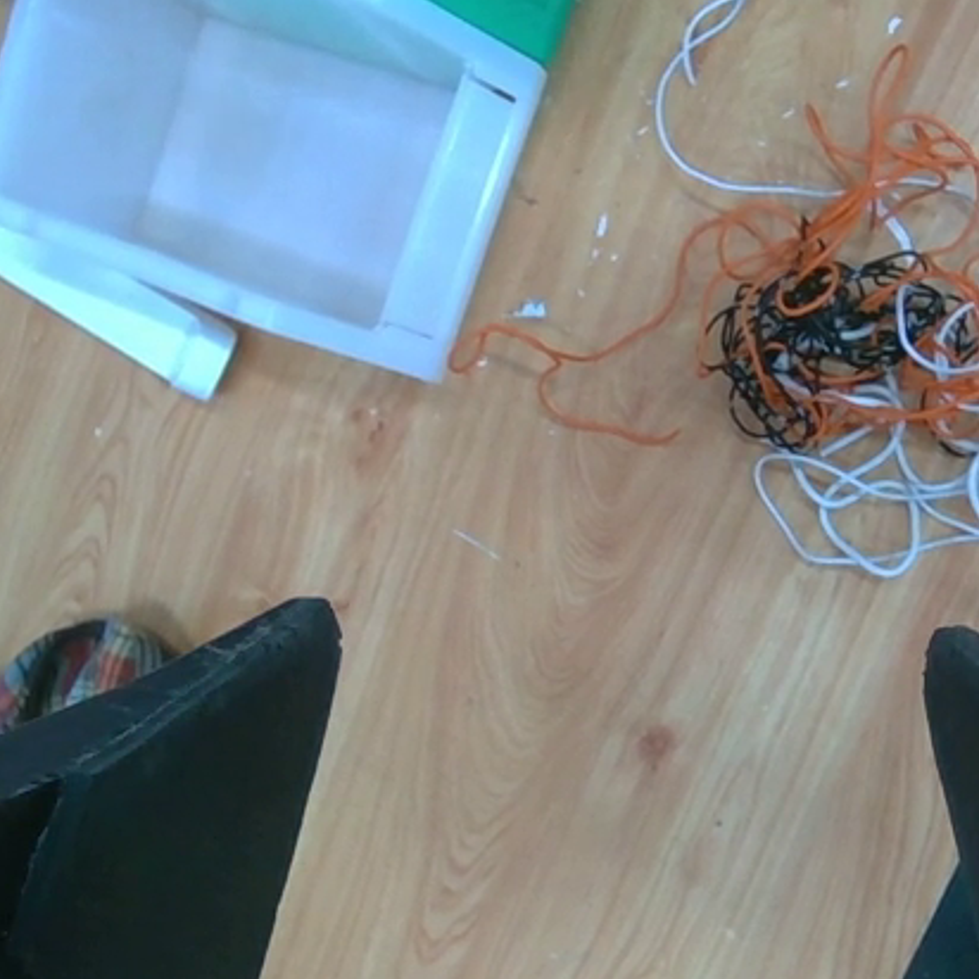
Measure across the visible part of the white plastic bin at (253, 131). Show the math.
Actual span ≈ 18.5 cm
Edges: (6, 47), (497, 210)
Span in pixels = sqrt((497 - 6)^2 + (210 - 47)^2) = 517 px
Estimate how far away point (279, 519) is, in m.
0.427
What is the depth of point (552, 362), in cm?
39.7
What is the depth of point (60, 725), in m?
0.095
